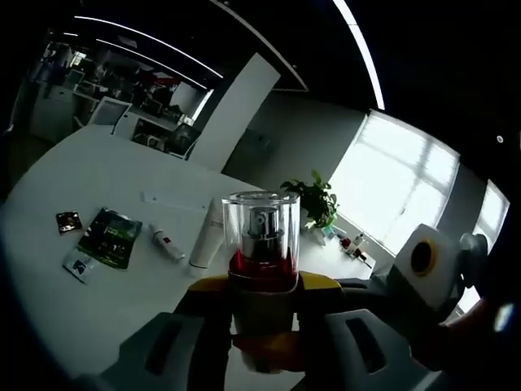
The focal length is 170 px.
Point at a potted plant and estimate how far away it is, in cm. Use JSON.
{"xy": [321, 205], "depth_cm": 99.8}
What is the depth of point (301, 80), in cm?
271.1
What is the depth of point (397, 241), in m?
1.69
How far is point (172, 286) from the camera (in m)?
0.25
